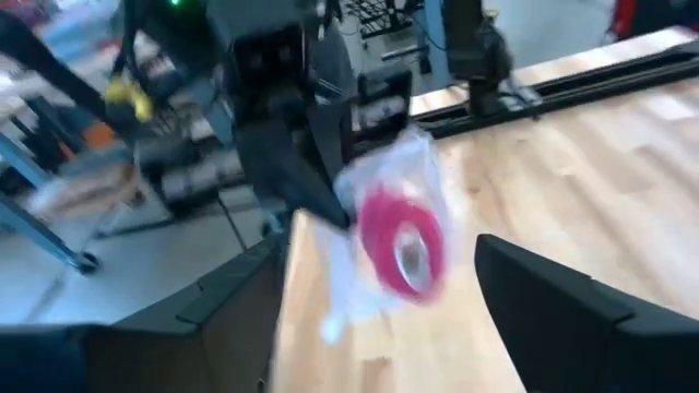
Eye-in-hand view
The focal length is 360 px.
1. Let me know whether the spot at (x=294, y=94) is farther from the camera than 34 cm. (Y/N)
N
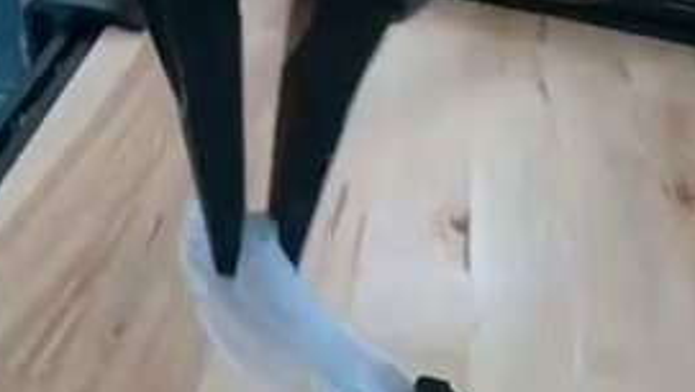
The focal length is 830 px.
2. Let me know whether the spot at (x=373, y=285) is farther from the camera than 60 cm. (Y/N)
N
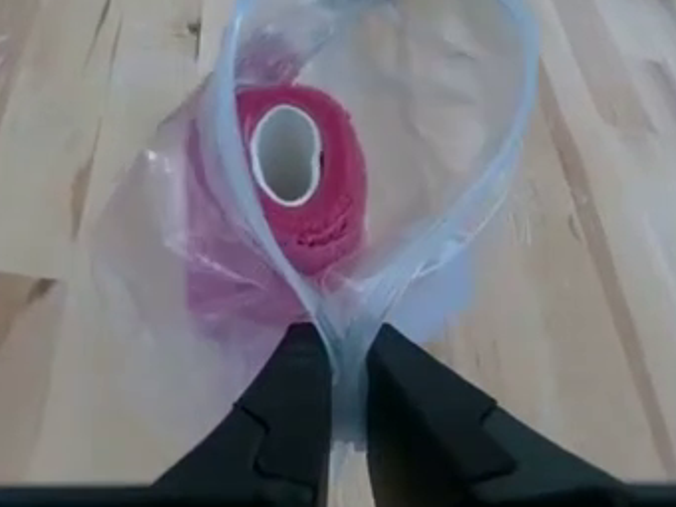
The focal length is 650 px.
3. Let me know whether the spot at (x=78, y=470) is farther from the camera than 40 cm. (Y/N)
N
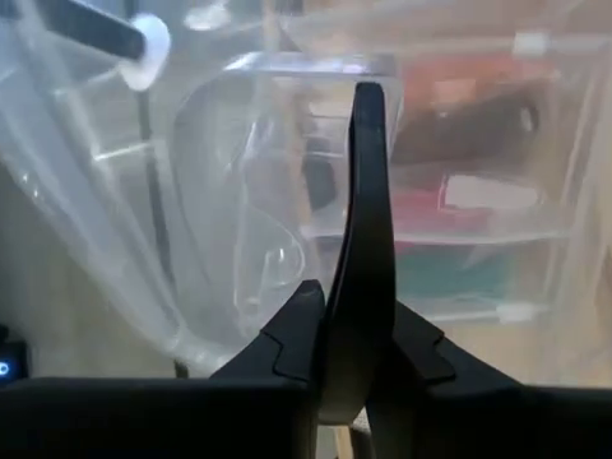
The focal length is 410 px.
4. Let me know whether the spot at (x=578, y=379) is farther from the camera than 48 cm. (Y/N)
N
